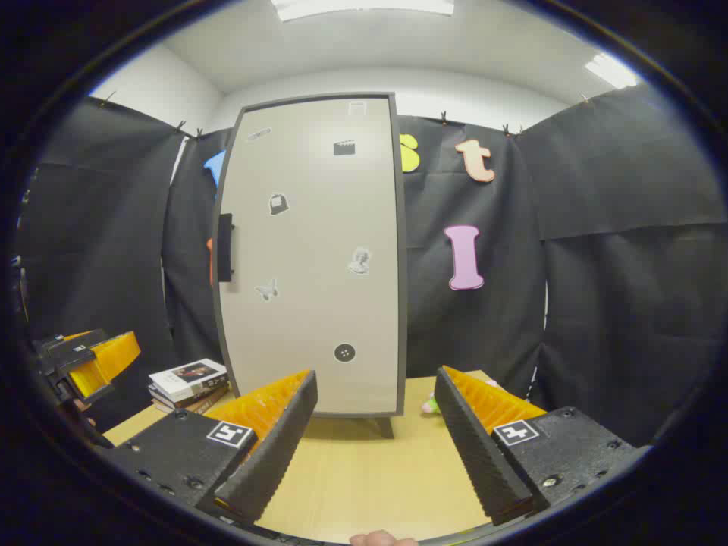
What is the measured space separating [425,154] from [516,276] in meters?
0.786

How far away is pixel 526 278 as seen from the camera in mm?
967

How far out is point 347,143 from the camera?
0.438m

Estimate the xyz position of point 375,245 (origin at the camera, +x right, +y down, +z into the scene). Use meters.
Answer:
(0.022, -0.058, 0.445)

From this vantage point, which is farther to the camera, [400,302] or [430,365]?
[430,365]

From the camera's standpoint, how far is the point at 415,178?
3.336ft

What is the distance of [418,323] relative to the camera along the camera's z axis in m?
1.016

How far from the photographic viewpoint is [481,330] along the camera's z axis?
1.005 meters

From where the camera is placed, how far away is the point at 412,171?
1.016 metres

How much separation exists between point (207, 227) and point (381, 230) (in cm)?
99.9

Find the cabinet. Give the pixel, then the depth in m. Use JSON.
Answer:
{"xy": [312, 258], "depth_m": 0.449}

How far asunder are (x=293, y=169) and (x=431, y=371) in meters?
1.059

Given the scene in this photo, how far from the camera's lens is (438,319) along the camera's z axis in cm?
101.1

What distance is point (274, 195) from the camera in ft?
1.463

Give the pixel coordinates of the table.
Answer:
(370, 474)

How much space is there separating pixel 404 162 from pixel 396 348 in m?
0.944

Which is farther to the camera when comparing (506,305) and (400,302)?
(506,305)

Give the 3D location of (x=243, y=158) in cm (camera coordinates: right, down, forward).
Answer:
(-27.6, -29.9, 44.7)

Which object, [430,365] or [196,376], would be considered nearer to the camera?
[196,376]
